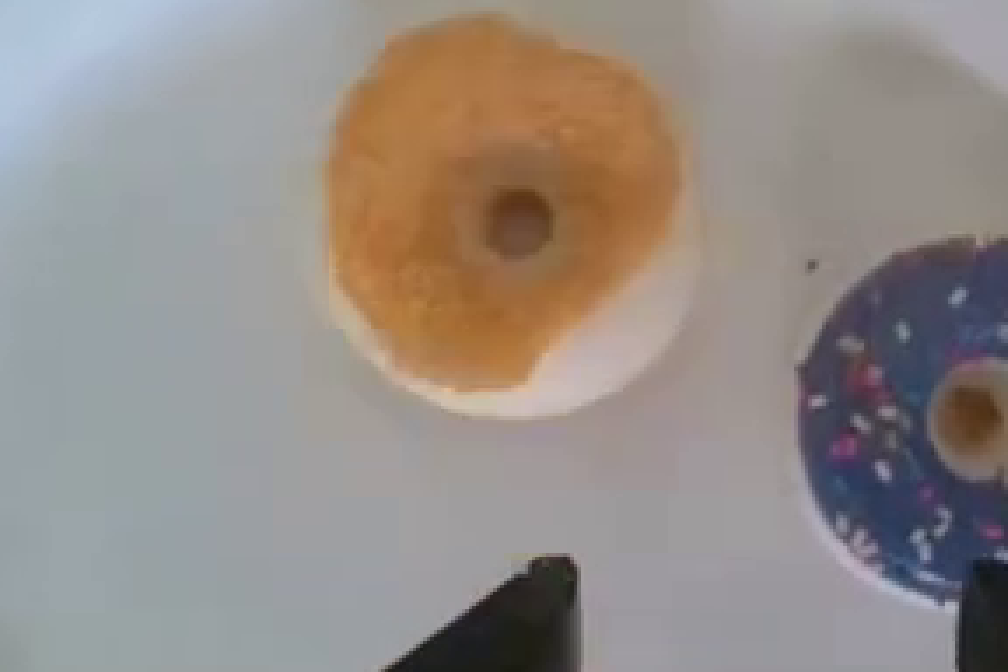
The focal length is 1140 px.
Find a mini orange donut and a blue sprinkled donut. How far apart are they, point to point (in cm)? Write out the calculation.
Mini orange donut: at (505, 152), depth ≈ 12.8 cm
Blue sprinkled donut: at (971, 302), depth ≈ 14.0 cm
Offset in the image plane ≈ 5.8 cm
Depth offset = 14.0 - 12.8 = 1.2 cm
Distance = √(offset in the image plane² + depth offset²) = √(5.8² + 1.2²) = 5.9 cm
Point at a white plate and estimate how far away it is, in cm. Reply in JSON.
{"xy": [61, 512], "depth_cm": 14.7}
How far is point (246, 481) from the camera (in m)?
0.150
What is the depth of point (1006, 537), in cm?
13.9
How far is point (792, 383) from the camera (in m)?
0.149
